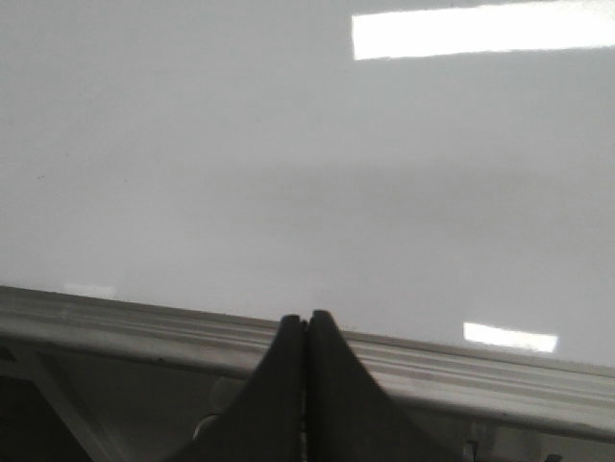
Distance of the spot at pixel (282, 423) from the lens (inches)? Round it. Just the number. 3
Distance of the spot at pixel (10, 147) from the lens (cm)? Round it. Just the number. 23
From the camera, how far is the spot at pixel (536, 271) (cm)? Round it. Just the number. 18
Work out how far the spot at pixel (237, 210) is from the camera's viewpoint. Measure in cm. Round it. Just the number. 21
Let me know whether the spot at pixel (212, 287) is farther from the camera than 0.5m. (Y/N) N
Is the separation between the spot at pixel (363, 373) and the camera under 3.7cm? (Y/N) N
